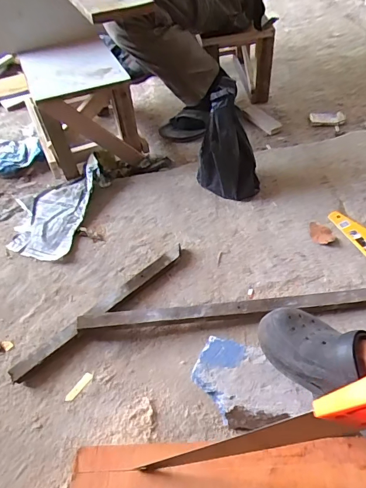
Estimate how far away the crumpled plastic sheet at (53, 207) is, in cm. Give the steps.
Edges: (92, 154), (53, 261)
True span ~ 27.5 cm
Span in the image = sqrt((92 - 53)**2 + (261 - 154)**2) = 114 px
Focal length ~ 380 px
Depth = focal length * true span / span in the image = 380 * 27.5 / 114 = 91.7 cm
